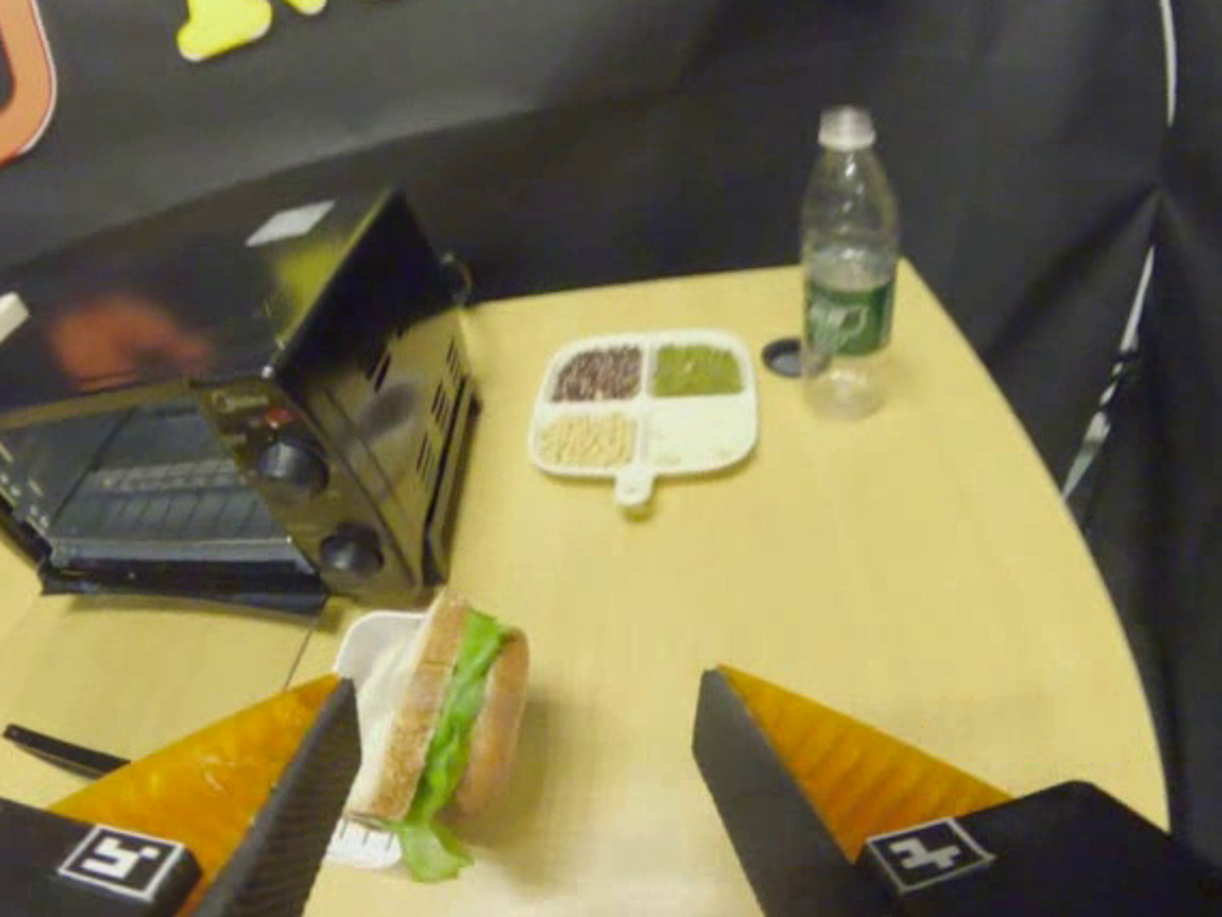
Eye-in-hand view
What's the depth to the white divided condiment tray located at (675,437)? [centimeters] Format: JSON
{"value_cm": 45.2}
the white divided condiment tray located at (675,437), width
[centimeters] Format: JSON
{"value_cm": 16.0}
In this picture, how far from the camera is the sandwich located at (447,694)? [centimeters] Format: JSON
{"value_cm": 22.2}
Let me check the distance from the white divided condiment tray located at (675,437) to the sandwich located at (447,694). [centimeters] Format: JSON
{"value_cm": 28.1}
